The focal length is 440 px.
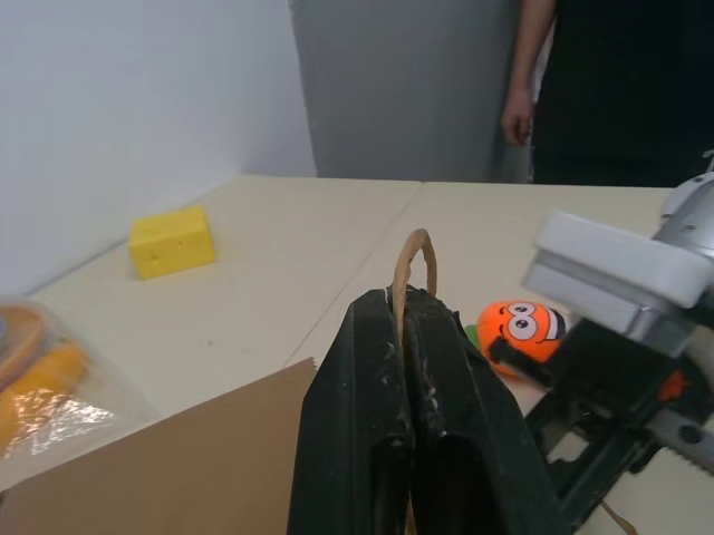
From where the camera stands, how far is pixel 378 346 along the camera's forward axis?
0.069 m

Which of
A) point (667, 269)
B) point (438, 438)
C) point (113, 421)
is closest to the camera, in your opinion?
point (438, 438)

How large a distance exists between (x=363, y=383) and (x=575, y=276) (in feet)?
0.339

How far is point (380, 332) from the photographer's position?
0.237ft

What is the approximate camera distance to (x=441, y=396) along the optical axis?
61 millimetres

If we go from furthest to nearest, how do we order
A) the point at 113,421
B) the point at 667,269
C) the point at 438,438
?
the point at 113,421 > the point at 667,269 > the point at 438,438

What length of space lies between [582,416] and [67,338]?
45.2cm

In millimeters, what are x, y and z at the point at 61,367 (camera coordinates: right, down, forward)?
(-265, 89, 387)

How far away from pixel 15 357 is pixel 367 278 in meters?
0.333

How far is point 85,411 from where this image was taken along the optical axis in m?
0.357

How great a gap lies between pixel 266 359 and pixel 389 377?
0.356 metres

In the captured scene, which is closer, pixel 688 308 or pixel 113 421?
pixel 688 308

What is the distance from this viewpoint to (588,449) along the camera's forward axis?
0.158m

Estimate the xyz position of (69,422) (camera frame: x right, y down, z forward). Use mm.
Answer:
(-232, 125, 347)

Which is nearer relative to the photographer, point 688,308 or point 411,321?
point 411,321

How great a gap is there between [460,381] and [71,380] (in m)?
0.429

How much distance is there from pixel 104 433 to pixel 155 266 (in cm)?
25.9

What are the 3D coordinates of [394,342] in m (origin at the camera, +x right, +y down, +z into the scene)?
(0.006, 0.012, 0.070)

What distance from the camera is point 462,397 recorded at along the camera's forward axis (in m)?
0.061

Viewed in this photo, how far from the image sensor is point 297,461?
58 millimetres

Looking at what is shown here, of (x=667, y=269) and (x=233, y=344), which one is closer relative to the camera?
(x=667, y=269)

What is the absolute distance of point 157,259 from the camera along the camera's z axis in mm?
556

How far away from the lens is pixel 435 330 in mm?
73
